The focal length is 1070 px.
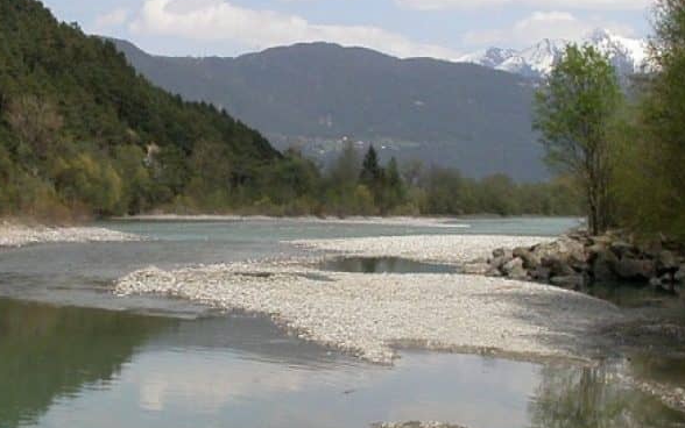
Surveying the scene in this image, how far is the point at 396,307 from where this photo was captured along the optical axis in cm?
3629

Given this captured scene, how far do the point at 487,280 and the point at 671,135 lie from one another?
16588 millimetres

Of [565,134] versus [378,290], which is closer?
[378,290]

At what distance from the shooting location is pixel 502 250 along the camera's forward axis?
60.2 metres

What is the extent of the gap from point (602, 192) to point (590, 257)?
46.4ft

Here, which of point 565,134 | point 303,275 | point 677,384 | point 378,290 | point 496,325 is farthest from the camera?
point 565,134

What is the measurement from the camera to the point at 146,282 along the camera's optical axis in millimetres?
45522

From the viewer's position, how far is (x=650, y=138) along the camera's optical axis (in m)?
39.5

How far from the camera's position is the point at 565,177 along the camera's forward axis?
7214 centimetres

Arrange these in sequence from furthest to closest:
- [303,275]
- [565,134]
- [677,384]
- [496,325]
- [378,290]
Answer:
1. [565,134]
2. [303,275]
3. [378,290]
4. [496,325]
5. [677,384]

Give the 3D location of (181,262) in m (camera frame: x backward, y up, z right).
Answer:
(-59.25, -2.71, -9.04)

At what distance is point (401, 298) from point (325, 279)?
957 cm

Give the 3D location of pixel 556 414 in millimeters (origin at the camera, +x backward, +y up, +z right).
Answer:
(-20197, -3771, 3990)

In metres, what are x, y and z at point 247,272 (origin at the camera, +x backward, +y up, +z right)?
(-51.88, -2.88, -4.65)

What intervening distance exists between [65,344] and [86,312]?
24.1 feet

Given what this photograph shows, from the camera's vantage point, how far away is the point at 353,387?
72.6 ft

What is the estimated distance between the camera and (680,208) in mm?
34737

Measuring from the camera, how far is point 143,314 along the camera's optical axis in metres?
34.3

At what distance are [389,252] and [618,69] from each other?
19.1 m

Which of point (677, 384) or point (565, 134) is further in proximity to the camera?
point (565, 134)

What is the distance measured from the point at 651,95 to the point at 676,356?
14749 mm

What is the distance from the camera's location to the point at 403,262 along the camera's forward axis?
6518 centimetres

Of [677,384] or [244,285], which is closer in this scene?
[677,384]
